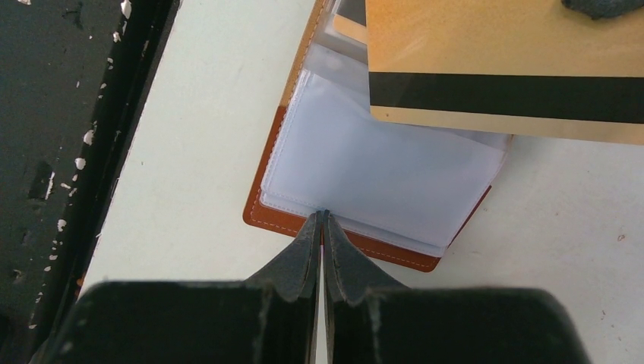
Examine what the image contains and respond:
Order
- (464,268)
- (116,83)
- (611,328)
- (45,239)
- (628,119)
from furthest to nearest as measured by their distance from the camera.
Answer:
(611,328) > (464,268) > (45,239) > (116,83) > (628,119)

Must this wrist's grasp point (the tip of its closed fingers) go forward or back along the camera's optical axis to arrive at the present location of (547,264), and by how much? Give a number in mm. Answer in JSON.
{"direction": "forward", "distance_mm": 35}

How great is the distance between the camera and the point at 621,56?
0.082 metres

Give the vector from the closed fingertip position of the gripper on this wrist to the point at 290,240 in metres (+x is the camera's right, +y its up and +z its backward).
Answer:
(-0.015, -0.012, -0.014)

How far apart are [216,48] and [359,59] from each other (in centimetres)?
5.5

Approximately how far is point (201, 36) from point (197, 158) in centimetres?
5.0

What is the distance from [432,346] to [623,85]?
0.320 ft

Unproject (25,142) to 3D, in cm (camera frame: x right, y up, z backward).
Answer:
(-12.2, 1.6, -13.2)

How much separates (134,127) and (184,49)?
40mm

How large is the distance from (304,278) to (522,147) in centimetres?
13.2

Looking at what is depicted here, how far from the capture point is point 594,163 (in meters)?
0.161

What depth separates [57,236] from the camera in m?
0.149

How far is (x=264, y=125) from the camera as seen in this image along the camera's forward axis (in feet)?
0.459

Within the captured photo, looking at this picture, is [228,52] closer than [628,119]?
No

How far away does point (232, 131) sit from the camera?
140 millimetres

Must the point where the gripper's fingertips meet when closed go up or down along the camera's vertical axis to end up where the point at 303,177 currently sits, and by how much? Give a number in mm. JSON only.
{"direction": "up", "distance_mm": 19}

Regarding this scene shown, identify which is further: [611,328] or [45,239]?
[611,328]

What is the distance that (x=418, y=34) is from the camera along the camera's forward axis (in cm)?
10.0

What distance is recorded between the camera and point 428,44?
0.327 feet

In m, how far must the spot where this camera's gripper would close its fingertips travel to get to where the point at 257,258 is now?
0.043

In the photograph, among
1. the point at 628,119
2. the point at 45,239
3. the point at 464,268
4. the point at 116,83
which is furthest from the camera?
the point at 464,268

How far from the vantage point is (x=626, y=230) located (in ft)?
0.591

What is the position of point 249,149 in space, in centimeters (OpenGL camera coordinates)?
(-3.3, 1.4, -14.4)

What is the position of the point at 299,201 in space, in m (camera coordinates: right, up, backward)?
(-0.011, -0.008, -0.145)

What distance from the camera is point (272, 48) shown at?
5.04 inches

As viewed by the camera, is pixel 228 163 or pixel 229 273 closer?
pixel 228 163

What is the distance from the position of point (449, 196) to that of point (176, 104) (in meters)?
0.124
